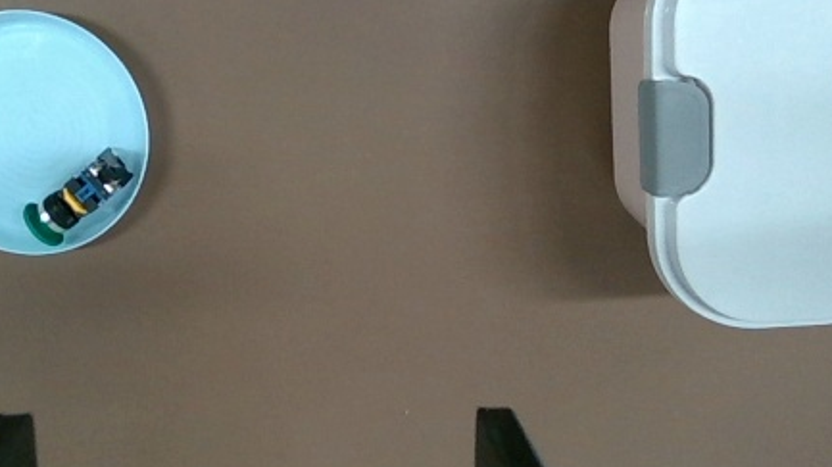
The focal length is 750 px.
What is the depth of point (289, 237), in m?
0.577
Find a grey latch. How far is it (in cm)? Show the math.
Location: (675, 106)
Edge pixels: (673, 81), (677, 195)
Size in pixels = sqrt((677 - 673)^2 + (195 - 81)^2) = 114 px
True size: about 6.2 cm
Distance = focal length * true size / size in pixels = 750 * 6.2 / 114 = 40.8 cm
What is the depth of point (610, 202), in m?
0.564
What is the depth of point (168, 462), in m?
0.614
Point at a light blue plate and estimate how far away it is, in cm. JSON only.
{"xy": [18, 97], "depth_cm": 56.3}
